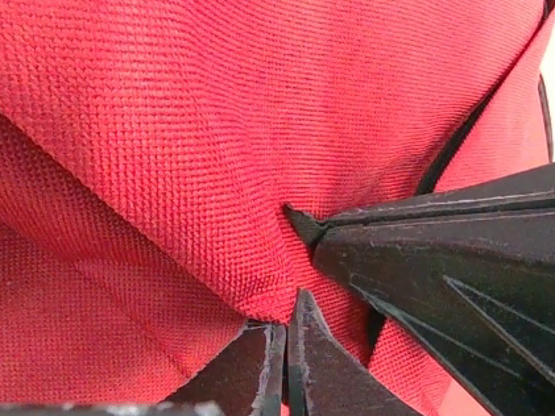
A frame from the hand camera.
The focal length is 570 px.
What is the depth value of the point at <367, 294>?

147 millimeters from the camera.

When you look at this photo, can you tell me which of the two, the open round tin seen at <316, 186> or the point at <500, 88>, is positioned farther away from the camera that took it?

This photo doesn't show any open round tin.

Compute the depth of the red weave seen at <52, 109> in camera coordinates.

I'd say 94 millimeters.

